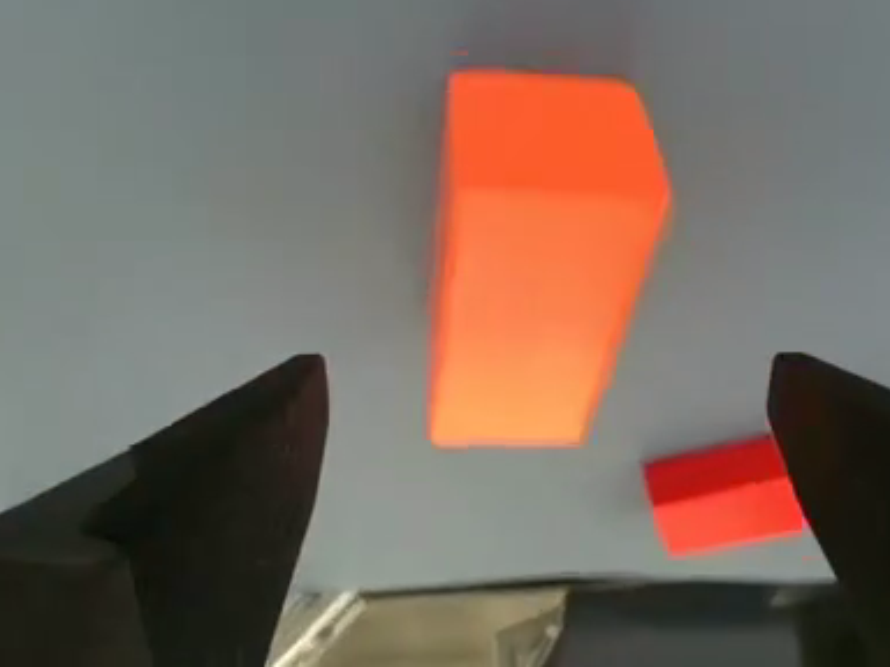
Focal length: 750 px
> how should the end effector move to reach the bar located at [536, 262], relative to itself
0.1 centimetres left, 1.9 centimetres up, 0.2 centimetres forward
